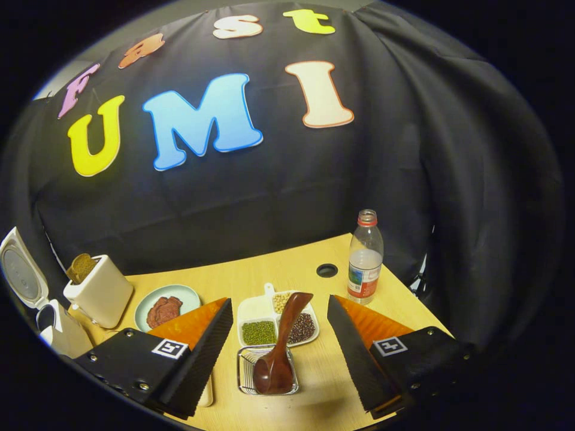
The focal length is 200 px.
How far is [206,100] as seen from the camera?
44.4 centimetres

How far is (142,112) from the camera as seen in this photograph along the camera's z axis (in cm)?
40.0

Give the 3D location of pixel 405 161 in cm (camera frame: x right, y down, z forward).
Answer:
(40.7, -21.2, 55.0)

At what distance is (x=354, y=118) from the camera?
0.534 meters

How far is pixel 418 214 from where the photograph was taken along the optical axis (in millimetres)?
586

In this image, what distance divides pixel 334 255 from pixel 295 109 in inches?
19.89

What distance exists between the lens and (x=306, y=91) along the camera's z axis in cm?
48.8

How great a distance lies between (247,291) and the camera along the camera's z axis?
430 millimetres

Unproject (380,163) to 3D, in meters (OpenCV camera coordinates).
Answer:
(0.315, -0.200, 0.574)

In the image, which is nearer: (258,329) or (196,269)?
(258,329)

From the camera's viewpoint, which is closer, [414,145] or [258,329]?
[258,329]

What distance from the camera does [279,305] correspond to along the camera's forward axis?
1.194ft

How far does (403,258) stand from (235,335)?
65.5cm

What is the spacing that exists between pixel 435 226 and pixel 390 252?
0.213m

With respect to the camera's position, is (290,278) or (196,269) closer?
(290,278)

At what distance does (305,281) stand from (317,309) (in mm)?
104

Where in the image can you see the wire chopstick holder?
[247, 371]

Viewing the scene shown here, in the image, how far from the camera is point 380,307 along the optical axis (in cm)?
31.1
